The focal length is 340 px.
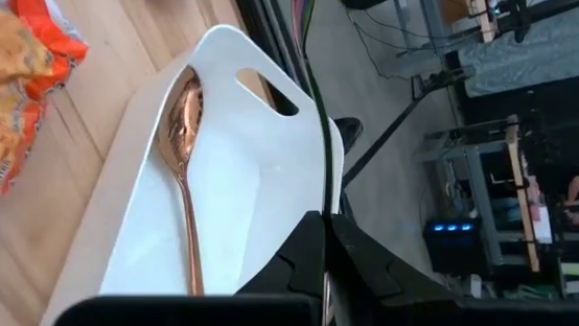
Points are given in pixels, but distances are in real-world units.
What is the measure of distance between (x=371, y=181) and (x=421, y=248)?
1143mm

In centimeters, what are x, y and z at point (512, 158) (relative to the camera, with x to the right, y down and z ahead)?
(182.4, -3.8, 272.5)

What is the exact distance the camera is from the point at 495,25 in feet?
7.942

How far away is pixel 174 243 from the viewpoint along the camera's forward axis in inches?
8.95

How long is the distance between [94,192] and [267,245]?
126 millimetres

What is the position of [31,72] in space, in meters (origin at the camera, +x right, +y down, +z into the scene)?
(-0.114, -0.040, 0.152)

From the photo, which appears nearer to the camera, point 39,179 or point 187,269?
point 39,179

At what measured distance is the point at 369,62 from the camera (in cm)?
275.9

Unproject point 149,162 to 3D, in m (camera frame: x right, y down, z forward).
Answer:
(-0.091, 0.000, 0.222)

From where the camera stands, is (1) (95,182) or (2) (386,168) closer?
(1) (95,182)

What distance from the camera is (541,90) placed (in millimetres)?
4122

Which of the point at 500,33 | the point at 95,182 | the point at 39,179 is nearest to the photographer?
the point at 39,179

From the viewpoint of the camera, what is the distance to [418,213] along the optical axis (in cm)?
320.7

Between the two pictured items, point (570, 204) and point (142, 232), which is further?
point (570, 204)

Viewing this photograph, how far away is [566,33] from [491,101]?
1028 millimetres

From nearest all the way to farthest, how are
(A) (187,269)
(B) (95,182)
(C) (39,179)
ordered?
1. (C) (39,179)
2. (B) (95,182)
3. (A) (187,269)

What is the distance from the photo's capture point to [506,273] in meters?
3.326

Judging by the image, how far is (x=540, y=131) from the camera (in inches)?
116.14

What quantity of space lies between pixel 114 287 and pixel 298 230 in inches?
6.13

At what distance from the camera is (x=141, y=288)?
206 millimetres

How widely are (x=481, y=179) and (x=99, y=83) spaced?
3280 mm

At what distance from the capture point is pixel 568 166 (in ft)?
9.692

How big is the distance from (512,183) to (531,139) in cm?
47.4
